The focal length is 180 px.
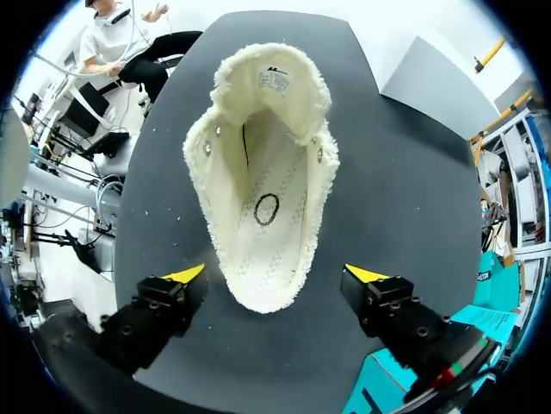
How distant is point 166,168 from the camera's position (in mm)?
196

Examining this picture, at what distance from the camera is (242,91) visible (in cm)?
10.7

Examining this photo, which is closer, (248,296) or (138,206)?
(248,296)

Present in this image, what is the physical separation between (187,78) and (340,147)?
0.28m

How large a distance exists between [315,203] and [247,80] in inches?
3.73

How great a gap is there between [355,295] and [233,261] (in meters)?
0.10

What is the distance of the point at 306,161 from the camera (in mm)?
190

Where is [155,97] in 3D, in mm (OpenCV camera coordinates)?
(-723, -645, 750)

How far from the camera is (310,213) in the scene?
11.8 centimetres

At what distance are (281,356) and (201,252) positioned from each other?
6.10 inches

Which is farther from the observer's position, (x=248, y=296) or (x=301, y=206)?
(x=301, y=206)

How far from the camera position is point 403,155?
209mm

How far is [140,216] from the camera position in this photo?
184 mm

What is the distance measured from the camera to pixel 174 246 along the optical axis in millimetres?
179

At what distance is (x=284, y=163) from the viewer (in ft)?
0.62

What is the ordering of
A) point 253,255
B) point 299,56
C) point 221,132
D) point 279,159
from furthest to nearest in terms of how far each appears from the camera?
point 279,159 > point 253,255 > point 221,132 > point 299,56

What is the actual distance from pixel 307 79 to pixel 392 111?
233 millimetres

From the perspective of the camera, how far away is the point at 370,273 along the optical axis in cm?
8.6

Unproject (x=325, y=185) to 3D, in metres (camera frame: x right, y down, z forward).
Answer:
(0.028, -0.011, 0.101)

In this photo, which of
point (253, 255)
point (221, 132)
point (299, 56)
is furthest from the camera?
point (253, 255)

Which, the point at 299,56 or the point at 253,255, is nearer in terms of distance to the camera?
the point at 299,56

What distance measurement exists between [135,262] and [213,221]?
162 mm

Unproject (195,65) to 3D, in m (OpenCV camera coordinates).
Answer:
(-0.151, -0.262, 0.237)
